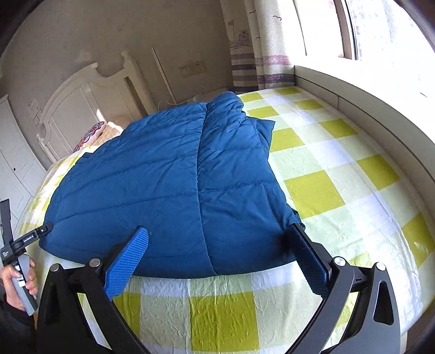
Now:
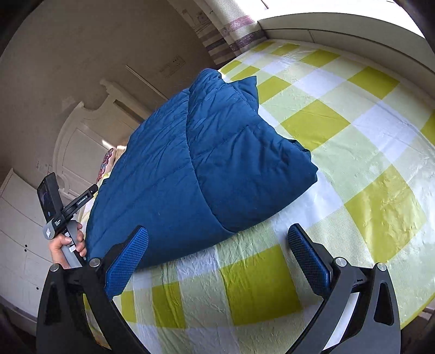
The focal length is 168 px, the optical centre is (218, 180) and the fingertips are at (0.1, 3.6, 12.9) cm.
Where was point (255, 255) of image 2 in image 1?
[228, 295]
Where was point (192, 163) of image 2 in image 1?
[199, 196]
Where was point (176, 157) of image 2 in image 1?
[182, 182]
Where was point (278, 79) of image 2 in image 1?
[294, 134]
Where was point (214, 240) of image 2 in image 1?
[198, 275]
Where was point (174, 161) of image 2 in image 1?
[179, 186]
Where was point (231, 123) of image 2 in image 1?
[248, 171]
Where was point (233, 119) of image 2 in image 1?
[251, 169]
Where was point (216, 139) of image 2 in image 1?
[230, 182]
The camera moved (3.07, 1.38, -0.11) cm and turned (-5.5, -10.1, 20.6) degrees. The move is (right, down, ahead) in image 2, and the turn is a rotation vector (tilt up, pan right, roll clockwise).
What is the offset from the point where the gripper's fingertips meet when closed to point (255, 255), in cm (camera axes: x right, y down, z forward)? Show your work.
Same point in image 1: (228, 295)
Lens distortion: too large to triangulate
Estimated depth ≈ 12.1 cm
Right of the camera ≈ 2.9 cm
Down from the camera ≈ 5.9 cm
Offset = (right, down, depth) - fingertips = (2.9, 5.9, 12.1) - (0.1, 3.6, 12.9) = (2.8, 2.3, -0.8) cm
Between the fingers? no
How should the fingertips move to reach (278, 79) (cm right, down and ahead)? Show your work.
Same point in image 1: (294, 134)
Lens distortion: too large to triangulate
Estimated depth ≈ 20.9 cm
Right of the camera ≈ 9.0 cm
Down from the camera ≈ -15.2 cm
Offset = (right, down, depth) - fingertips = (9.0, -15.2, 20.9) - (0.1, 3.6, 12.9) = (8.9, -18.8, 8.0) cm
Between the fingers? no
